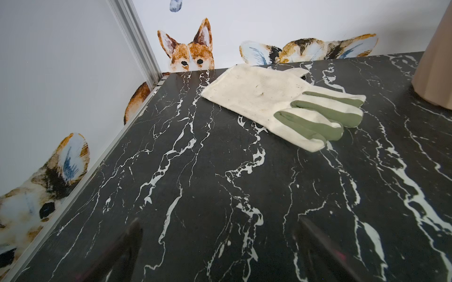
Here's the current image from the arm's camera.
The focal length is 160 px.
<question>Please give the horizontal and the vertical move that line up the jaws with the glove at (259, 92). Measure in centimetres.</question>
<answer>7.3 cm to the right, 2.5 cm up</answer>
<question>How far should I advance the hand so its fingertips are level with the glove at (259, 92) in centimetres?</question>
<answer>24.4 cm</answer>
